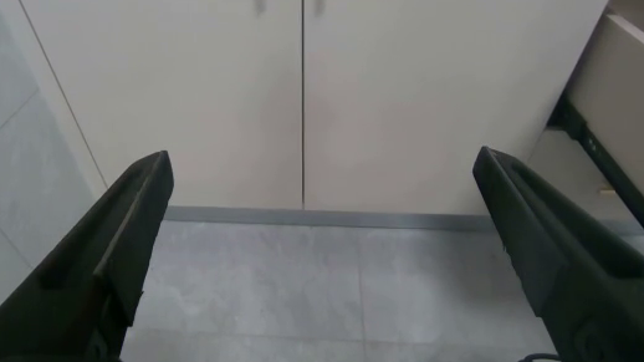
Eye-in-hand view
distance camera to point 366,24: 0.57 m
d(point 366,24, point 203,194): 0.47 m
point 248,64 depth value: 0.61 m
